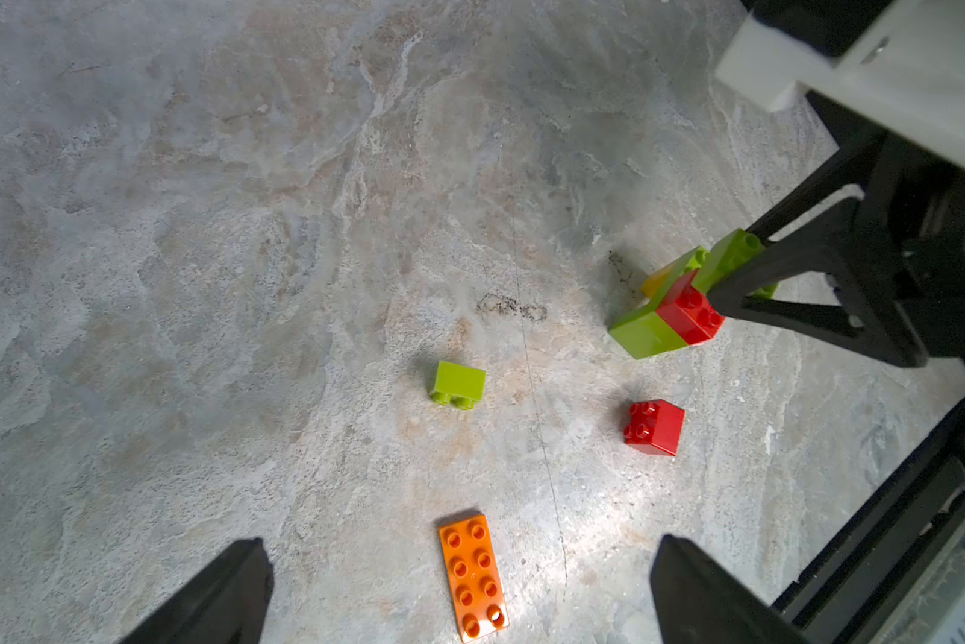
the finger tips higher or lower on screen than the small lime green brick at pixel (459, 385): Lower.
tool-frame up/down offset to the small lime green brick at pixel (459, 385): Down: 6 centimeters.
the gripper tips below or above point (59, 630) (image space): Above.
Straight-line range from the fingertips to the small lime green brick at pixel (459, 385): 17 centimeters.
